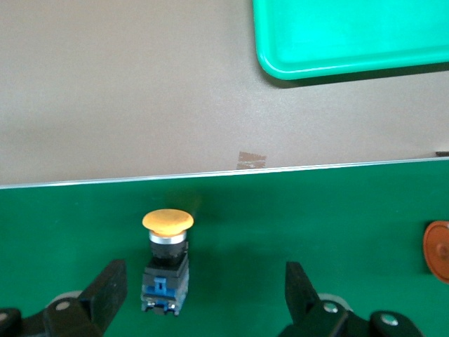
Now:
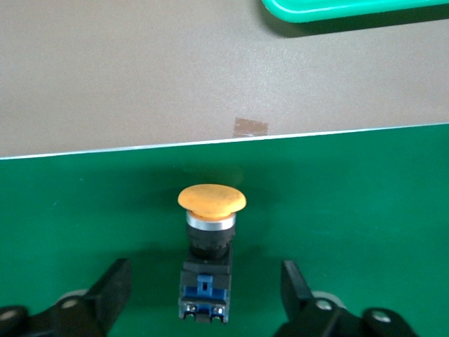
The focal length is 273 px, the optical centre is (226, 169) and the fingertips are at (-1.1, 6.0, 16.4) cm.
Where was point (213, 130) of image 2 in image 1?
[221, 161]
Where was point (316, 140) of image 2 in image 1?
[295, 173]
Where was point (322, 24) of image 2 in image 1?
[309, 79]
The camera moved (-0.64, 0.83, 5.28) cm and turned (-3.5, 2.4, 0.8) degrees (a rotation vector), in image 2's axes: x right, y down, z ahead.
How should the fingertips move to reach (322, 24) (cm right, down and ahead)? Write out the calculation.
Match in image 1: (309, 79)
Lens distortion: small
Without the rotation = (309, 79) rotated by (3.5, -2.4, -0.8) degrees = (297, 60)
Parallax in y = 60 − 24 = 36 px
Pixels from centre = 60 − 169 = -109 px
Depth = (focal length × move down − pixels from centre × move ahead) ÷ parallax = (273 × 0.83 − (-109) × 5.28) ÷ 36 = (226.59 − (-575.52)) ÷ 36 = 802.11 ÷ 36 = 22.3 cm
Right of the camera ≈ 8.0 cm
Down from the camera ≈ -12.0 cm
Offset = (right, down, depth) − fingertips = (8.0, -12.0, 22.3) − (-1.1, 6.0, 16.4) = (9.1, -18.0, 5.9) cm
Is that point where the fingertips would close? no
